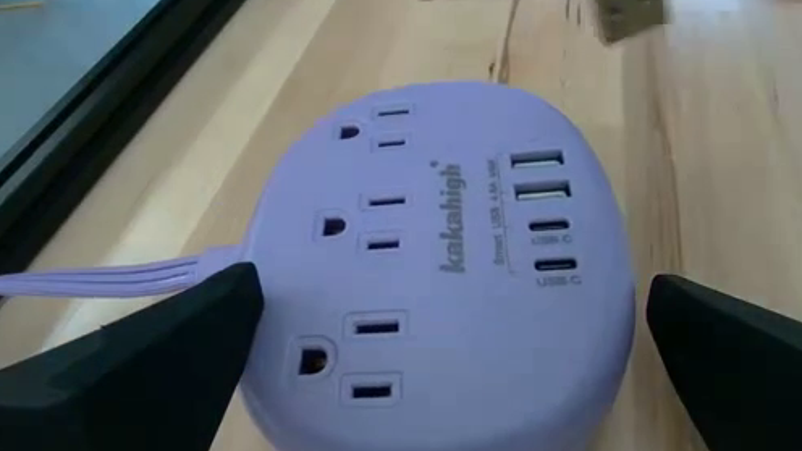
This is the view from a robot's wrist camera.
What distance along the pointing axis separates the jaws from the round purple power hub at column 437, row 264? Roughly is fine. The round purple power hub at column 437, row 264: 1 centimetre.
